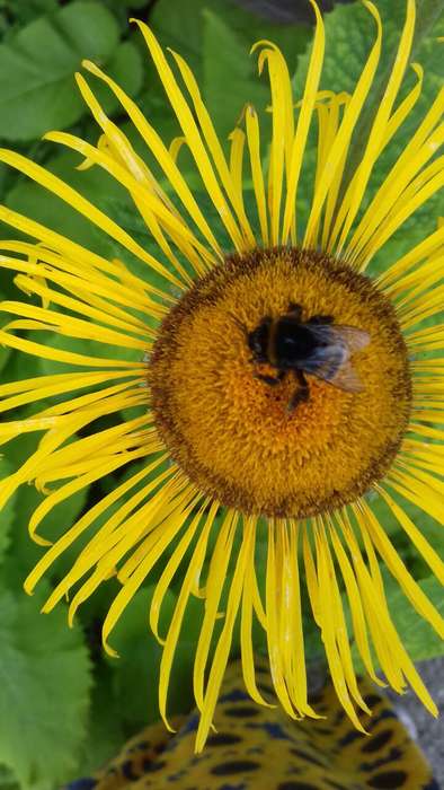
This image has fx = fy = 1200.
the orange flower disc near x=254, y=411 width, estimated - 4 cm.
